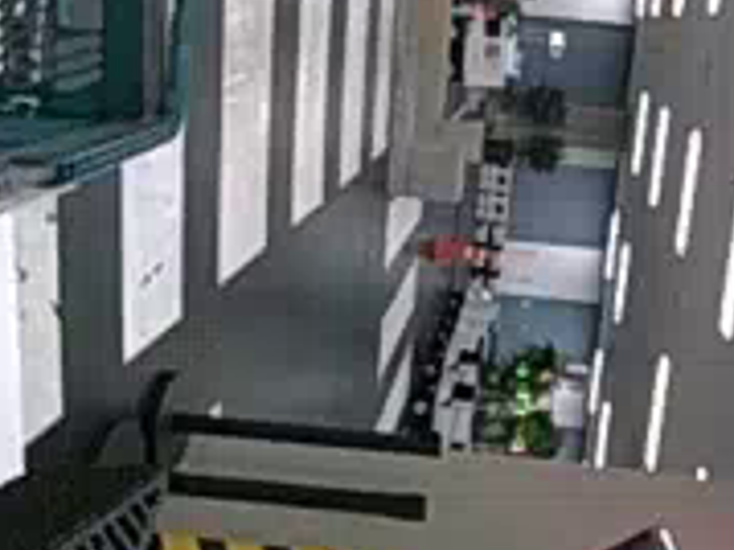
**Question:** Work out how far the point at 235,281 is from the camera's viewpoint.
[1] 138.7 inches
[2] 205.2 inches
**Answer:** 1

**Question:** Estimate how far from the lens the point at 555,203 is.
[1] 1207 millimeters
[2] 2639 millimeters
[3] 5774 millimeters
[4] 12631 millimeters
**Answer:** 4

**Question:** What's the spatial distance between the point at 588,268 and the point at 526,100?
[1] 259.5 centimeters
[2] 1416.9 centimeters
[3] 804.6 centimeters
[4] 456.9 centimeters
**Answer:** 1

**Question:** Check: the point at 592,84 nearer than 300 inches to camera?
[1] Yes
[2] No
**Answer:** 2

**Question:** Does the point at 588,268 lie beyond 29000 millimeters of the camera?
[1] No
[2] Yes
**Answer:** 1

